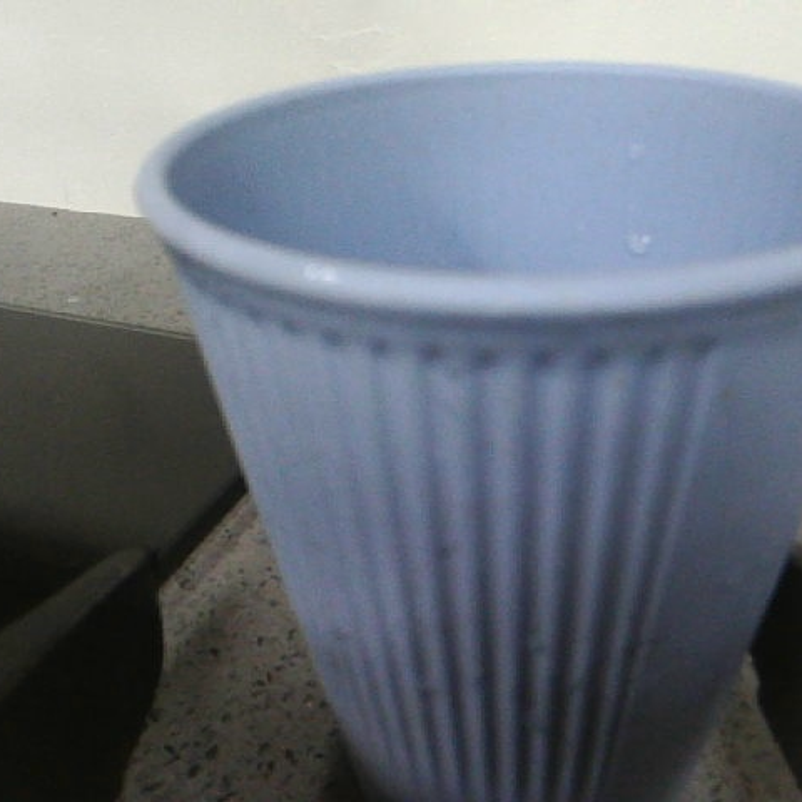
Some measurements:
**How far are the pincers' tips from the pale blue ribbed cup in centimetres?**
6.7

